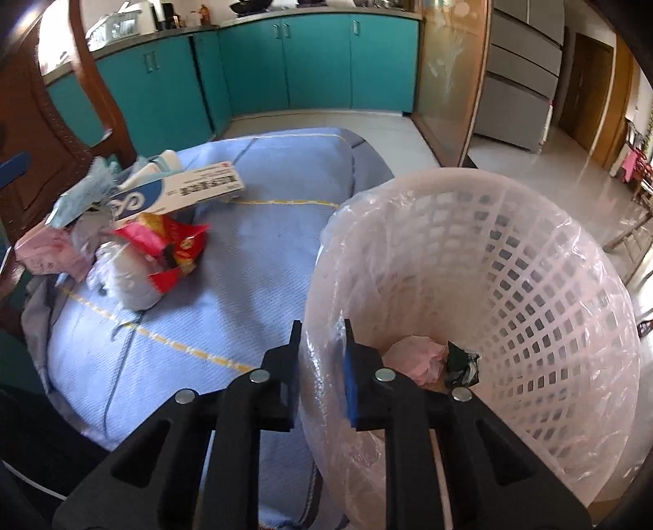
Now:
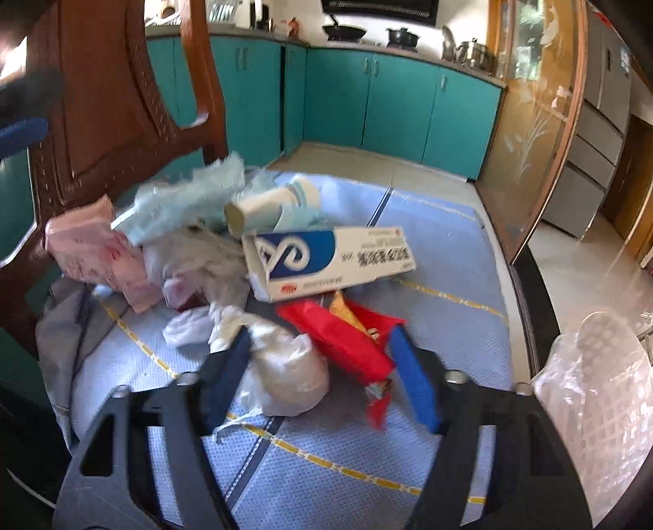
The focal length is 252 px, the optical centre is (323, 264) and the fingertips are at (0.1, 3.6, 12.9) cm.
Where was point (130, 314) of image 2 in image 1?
[75, 285]
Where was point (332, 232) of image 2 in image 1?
[161, 180]
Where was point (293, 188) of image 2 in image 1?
[156, 161]
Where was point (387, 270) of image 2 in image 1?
[210, 194]
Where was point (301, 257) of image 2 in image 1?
[138, 202]
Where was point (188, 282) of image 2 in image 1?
[91, 243]
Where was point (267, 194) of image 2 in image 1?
[139, 172]
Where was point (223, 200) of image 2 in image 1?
[98, 185]
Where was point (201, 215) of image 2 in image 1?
[95, 201]
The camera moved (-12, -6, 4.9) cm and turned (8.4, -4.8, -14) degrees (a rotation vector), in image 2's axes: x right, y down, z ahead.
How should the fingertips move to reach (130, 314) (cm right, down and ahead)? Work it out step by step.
Same point in image 1: (75, 285)
Lens distortion: too large to triangulate
Depth ≈ 17.1 cm
Right of the camera ≈ -17.0 cm
Down from the camera ≈ 4.4 cm
From the fingertips = (right, down, depth) − fingertips = (-17.0, 4.4, 17.1) − (0.1, 3.6, 12.9) = (-17.1, 0.8, 4.2) cm
Between the fingers? no
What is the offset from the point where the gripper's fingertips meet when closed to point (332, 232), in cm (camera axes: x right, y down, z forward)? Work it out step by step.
Same point in image 1: (161, 180)
Lens distortion: too large to triangulate
Depth ≈ 16.5 cm
Right of the camera = (x − centre x) × depth ÷ focal length = (332 − 323) × 16.5 ÷ 252 = 0.6 cm
Down from the camera = (y − centre y) × depth ÷ focal length = (232 − 264) × 16.5 ÷ 252 = -2.1 cm
From the fingertips = (right, down, depth) − fingertips = (0.6, -2.1, 16.5) − (0.1, 3.6, 12.9) = (0.5, -5.7, 3.6) cm
Between the fingers? no
